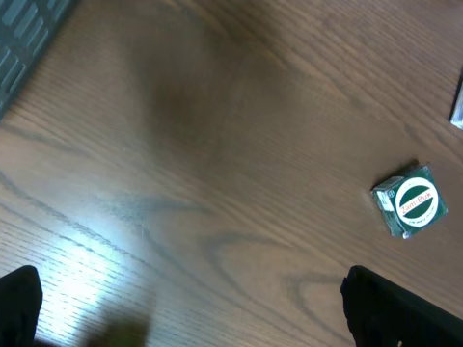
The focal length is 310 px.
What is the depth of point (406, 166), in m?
0.377
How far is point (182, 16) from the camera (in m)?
0.333
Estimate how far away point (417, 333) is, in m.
0.063
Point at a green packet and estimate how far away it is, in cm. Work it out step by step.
Pixel: (406, 196)
Endpoints: (383, 215), (437, 189)
Size in pixels = sqrt((437 - 383)**2 + (215 - 189)**2) = 60 px
True size ~ 6.7 cm
Depth = focal length * true size / size in pixels = 310 * 6.7 / 60 = 34.6 cm
